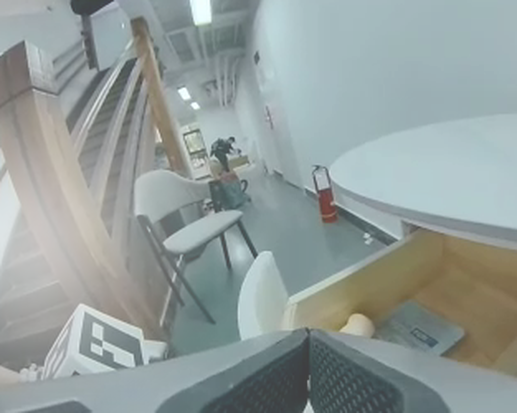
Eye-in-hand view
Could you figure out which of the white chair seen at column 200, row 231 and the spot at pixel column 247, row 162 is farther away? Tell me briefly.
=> Looks like the spot at pixel column 247, row 162.
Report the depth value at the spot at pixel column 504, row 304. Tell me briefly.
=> Roughly 21.8 centimetres from the viewpoint.
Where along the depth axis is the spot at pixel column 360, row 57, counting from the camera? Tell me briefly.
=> About 101.8 centimetres.
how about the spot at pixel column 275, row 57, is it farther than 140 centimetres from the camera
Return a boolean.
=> True
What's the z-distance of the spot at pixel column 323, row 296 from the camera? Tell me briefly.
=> Close to 29.5 centimetres.
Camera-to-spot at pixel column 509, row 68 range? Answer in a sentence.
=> It's 38.5 centimetres away.
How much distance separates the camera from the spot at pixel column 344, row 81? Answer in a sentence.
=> I'd estimate 124.4 centimetres.
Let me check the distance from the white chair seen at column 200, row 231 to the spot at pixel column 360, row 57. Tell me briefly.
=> approx 116.7 centimetres
